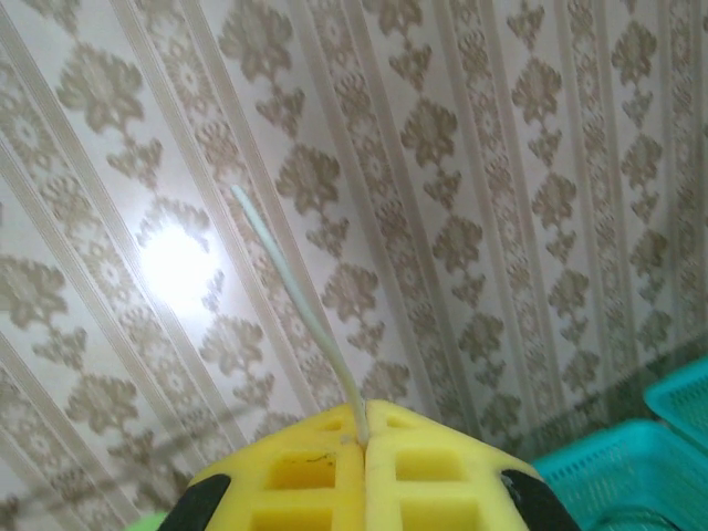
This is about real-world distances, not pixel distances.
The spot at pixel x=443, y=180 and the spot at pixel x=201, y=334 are 31.1 cm apart.
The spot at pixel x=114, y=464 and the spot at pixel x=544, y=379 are 55.9 cm apart.
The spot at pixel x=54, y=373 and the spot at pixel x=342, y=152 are 35.9 cm apart.
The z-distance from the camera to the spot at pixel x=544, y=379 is 61.9 cm.
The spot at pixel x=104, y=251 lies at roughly 40.2 cm from the camera.
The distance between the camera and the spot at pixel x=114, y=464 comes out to 46.2 cm.
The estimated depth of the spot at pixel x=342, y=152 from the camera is 44.3 cm.
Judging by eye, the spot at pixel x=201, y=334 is 45.2 cm from the camera.
